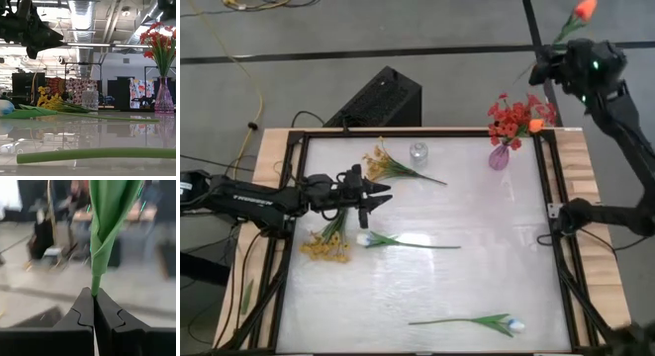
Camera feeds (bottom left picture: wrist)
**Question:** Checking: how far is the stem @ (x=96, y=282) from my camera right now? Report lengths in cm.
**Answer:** 9.6 centimetres

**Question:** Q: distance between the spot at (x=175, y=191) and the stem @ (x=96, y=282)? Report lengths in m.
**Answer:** 4.053 metres

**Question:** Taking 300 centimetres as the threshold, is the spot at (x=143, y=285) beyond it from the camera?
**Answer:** no

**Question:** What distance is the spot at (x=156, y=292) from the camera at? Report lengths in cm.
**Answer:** 205.7 centimetres

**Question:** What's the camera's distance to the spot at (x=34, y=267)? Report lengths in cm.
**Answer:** 289.0 centimetres

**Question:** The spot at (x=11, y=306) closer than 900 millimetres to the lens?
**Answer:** no

